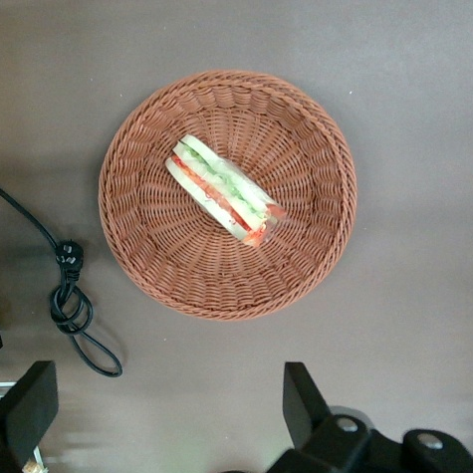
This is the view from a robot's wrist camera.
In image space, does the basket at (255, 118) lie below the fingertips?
No.
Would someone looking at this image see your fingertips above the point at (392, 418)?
Yes.
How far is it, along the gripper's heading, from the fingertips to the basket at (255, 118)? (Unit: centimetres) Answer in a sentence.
For the fingertips to be even with the basket at (255, 118), the arm must advance 30.8 centimetres.
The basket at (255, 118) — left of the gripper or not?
No
